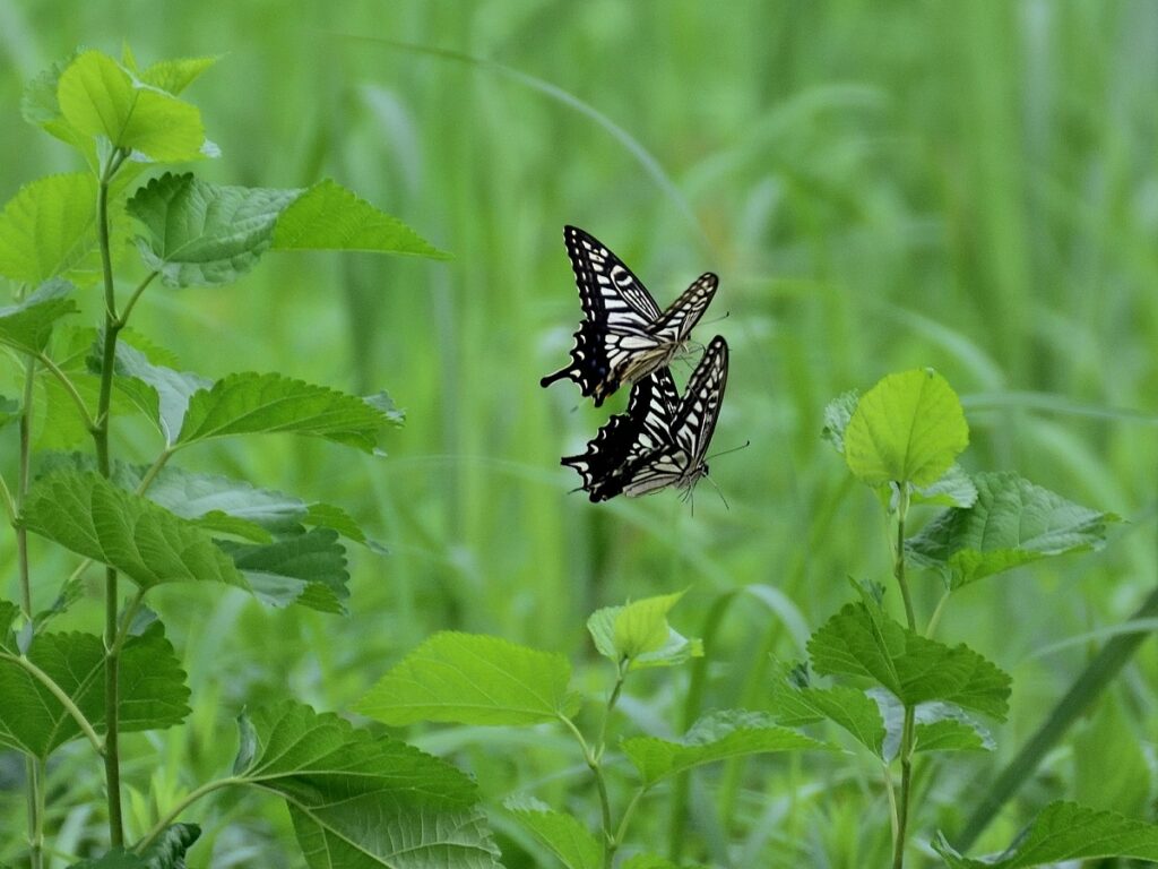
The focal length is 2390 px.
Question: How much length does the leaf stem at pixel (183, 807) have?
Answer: About 40 mm.

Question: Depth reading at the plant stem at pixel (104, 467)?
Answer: About 747 mm.

